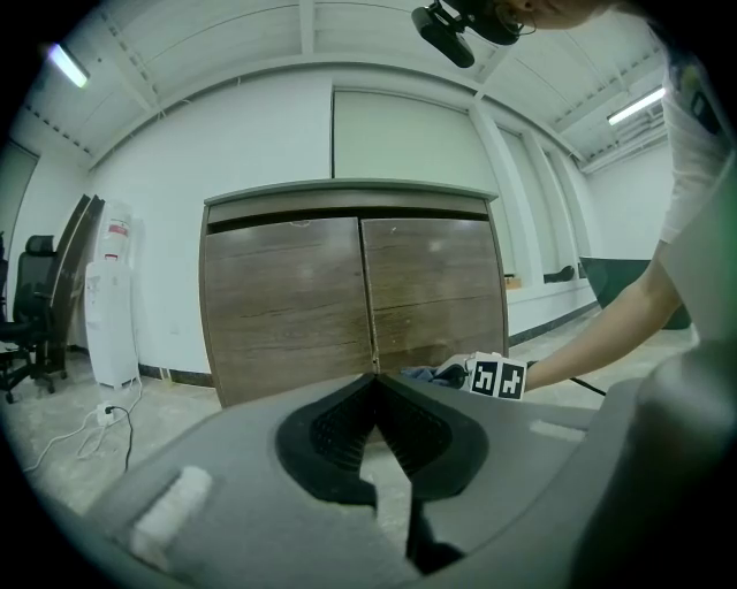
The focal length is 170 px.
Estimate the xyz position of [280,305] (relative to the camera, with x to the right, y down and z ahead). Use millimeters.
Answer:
(-181, 32, 327)

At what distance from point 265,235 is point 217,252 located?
121 mm

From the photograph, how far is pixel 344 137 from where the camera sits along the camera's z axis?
110.3cm

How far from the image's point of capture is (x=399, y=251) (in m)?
0.369

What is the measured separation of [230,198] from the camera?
30.8 cm

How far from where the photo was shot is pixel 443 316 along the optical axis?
0.379 metres

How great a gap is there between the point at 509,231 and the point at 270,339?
184.2 cm

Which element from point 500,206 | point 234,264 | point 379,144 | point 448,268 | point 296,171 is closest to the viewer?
point 234,264

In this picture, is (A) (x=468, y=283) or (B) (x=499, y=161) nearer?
(A) (x=468, y=283)

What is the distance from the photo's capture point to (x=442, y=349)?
1.233 ft

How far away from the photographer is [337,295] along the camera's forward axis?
1.139 ft

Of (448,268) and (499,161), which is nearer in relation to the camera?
(448,268)

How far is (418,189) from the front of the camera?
14.68 inches

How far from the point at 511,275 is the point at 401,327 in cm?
148.1

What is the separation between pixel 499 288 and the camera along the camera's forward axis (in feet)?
1.331

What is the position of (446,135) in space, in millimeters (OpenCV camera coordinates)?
(720, -1459, 1229)

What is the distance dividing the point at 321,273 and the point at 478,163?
1.861 meters
